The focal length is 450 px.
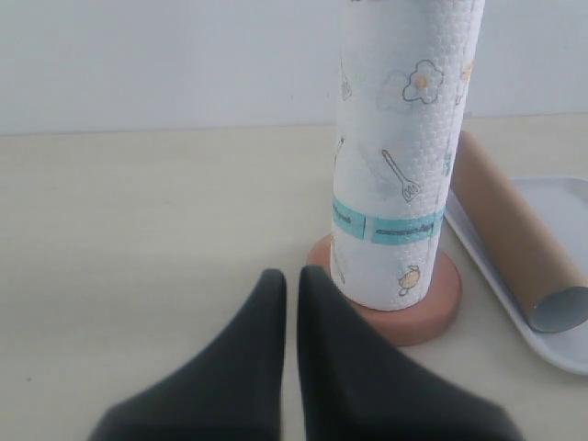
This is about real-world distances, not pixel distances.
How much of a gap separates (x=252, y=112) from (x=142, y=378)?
1.427 ft

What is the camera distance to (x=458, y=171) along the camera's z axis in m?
0.477

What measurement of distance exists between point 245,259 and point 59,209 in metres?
0.225

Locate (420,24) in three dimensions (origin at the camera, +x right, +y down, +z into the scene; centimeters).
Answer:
(6.1, -8.4, 21.7)

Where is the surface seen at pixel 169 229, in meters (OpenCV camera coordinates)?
(-0.126, 0.030, 0.464)

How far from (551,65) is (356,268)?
54.8 centimetres

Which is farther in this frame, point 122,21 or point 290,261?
point 122,21

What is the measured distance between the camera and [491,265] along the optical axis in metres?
0.412

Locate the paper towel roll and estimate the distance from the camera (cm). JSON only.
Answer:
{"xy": [405, 138], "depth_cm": 25.1}

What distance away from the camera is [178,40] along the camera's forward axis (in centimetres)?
59.7

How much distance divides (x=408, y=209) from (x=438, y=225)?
0.124 feet

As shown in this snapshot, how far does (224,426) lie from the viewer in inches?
1.99

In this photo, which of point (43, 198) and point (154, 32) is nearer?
point (43, 198)

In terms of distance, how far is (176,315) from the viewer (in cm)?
36.4

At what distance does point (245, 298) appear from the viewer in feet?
1.250

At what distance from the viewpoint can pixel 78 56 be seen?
0.596 meters

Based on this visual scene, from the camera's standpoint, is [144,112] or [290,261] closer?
[290,261]

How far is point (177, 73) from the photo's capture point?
2.041 feet
